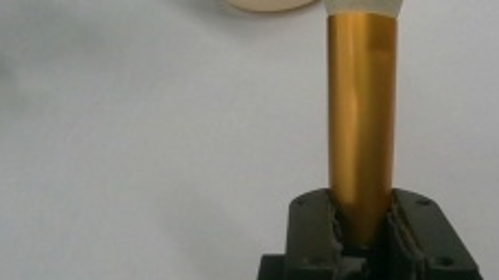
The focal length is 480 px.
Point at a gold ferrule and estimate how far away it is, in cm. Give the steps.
Pixel: (360, 31)
Opposite edges: (362, 14), (362, 246)
Size in pixels = 246 − 14 = 232 px
Physical size ≈ 4.4 cm
Distance = focal length × physical size / size in pixels = 480 × 4.4 / 232 = 9.1 cm
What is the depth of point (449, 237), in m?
0.08
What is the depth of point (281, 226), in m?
0.23
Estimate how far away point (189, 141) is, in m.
0.27
